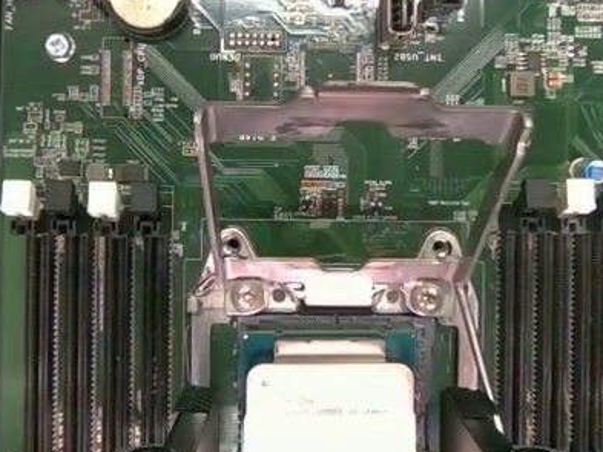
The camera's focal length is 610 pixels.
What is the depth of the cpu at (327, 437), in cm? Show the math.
Real span ≈ 4.4 cm
Edge pixels: (241, 437), (418, 437)
Span in pixels = 418 - 241 = 177 px
Distance from the camera = focal length * real span / span in pixels = 610 * 4.4 / 177 = 15.2 cm
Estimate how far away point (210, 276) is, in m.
0.161
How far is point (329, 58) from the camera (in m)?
0.164
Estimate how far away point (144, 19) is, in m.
0.158
